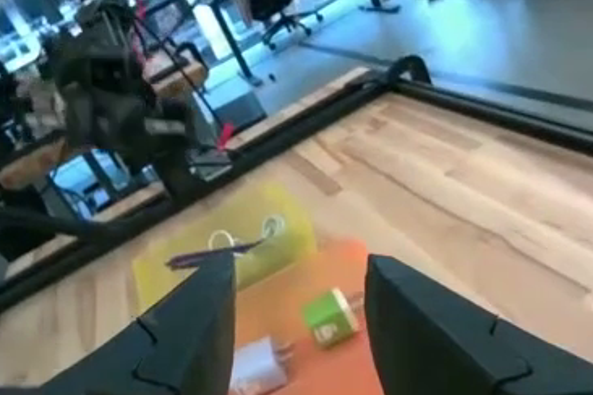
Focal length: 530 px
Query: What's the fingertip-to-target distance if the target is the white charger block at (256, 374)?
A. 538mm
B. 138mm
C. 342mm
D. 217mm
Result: C
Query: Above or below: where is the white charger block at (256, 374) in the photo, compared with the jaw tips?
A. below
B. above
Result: A
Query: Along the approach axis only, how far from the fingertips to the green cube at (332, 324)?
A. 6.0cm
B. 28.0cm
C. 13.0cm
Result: B
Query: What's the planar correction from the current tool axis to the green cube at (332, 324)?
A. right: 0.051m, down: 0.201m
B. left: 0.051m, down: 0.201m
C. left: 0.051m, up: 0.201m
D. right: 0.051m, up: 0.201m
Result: A
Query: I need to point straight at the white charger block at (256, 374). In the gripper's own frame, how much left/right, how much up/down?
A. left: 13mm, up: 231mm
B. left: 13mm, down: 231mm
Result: B
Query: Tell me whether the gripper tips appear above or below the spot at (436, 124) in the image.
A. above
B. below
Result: B
